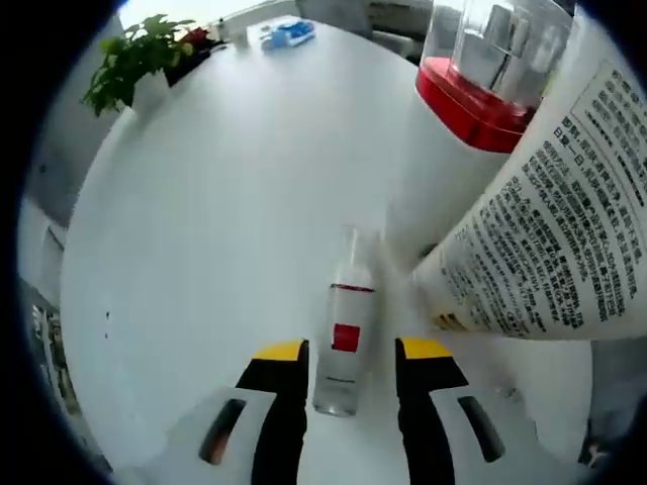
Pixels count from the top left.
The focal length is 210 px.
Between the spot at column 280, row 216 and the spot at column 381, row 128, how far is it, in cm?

14.2 cm.

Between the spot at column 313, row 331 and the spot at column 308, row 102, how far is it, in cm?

26.1 cm.

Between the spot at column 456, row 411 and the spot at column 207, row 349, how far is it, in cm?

17.8 cm.

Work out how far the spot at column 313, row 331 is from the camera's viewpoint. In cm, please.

14.2 cm.

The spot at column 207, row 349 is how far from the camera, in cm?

13.7 cm.

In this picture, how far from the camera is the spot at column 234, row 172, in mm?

192 mm.

